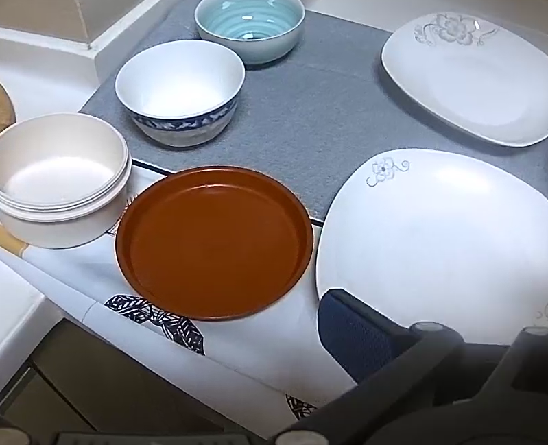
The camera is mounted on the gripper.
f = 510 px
The 3D distance between the surface at <465, 227> and the brown plate @ <215, 243> comes to 8 inches.
Between the grey mat @ <335, 101> and the surface at <94, 167>, the distance is 10 inches.
The teal bowl @ <248, 23> lies at a distance from the blue-rimmed bowl @ <180, 92> of about 6 inches.
For the surface at <222, 439> versus the blue-rimmed bowl @ <180, 92>, closer to the camera is the surface at <222, 439>.
The actual distance between the surface at <339, 123> and the patterned cloth @ <157, 315> is close to 10 inches.
Measured point to point, the surface at <60, 302> and the surface at <532, 17> are 26 inches apart.
In this image, the depth of the teal bowl @ <248, 23> is roughly 23 inches.
